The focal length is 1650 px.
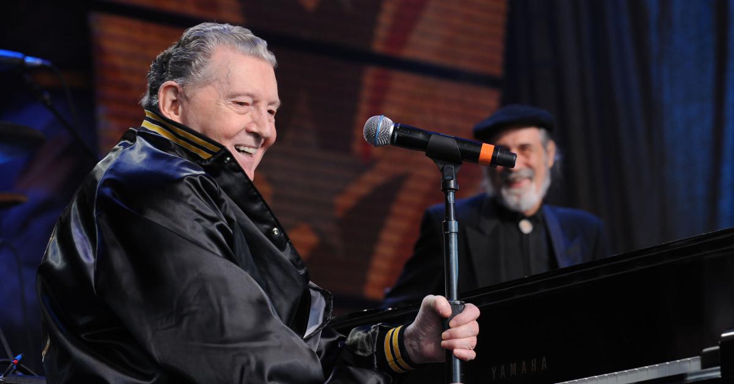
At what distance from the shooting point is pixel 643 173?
10625mm

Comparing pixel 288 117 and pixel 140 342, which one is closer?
pixel 140 342

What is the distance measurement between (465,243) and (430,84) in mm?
2957

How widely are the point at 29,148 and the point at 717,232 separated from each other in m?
3.46

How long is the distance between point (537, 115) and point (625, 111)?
195 cm

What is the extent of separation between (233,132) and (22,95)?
437 cm

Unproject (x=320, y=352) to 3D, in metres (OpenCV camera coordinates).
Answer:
(-0.12, 0.42, 4.30)

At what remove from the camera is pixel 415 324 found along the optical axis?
430 centimetres

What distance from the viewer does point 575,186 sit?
36.3 ft

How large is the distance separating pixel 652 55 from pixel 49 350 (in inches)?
291

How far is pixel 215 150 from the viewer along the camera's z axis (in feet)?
13.7

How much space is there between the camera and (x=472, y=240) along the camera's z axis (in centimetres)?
863

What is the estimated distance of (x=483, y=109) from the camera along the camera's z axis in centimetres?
1175

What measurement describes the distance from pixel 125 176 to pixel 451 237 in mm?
796

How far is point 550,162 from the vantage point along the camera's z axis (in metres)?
9.30

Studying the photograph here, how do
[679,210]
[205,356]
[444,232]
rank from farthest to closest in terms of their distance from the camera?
[679,210], [444,232], [205,356]

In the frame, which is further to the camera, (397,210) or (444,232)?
(397,210)

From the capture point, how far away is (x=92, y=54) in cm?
923

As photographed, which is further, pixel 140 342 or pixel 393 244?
pixel 393 244

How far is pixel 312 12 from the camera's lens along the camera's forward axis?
10609 millimetres

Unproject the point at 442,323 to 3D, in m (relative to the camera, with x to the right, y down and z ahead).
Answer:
(0.19, 0.32, 4.03)

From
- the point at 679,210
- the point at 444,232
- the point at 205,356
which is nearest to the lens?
the point at 205,356

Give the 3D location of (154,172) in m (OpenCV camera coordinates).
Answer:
(-0.48, -0.04, 3.72)
